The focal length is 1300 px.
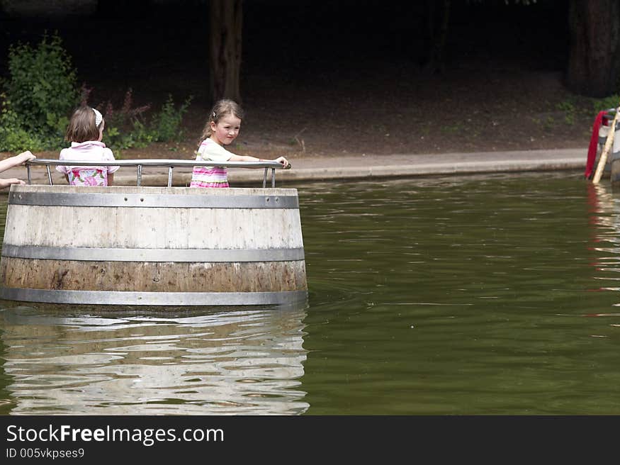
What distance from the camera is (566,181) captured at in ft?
69.5

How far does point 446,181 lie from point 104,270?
12.7 m

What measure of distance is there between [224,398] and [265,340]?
169cm

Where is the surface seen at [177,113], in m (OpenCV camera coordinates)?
(-2.76, -2.47, 27.05)

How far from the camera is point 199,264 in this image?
9266 millimetres

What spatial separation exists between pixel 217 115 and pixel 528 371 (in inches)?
139

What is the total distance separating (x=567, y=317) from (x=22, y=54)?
18881 mm

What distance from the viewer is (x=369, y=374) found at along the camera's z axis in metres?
7.59

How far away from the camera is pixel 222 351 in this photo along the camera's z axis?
8180mm

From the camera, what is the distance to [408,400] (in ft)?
22.7

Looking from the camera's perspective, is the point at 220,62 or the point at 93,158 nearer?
the point at 93,158

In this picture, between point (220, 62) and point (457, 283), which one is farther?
point (220, 62)

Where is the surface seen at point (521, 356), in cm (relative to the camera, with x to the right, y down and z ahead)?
(131, 77, 809)

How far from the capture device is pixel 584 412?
21.7 ft

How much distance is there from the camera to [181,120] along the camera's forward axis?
27.5 metres

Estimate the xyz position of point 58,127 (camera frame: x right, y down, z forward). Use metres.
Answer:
(-4.86, -2.02, 25.10)

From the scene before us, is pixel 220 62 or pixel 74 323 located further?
pixel 220 62

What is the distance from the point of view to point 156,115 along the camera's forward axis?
28.0 m

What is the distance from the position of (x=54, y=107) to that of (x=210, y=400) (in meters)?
19.8

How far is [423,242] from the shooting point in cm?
1384

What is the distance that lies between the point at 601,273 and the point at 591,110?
842 inches
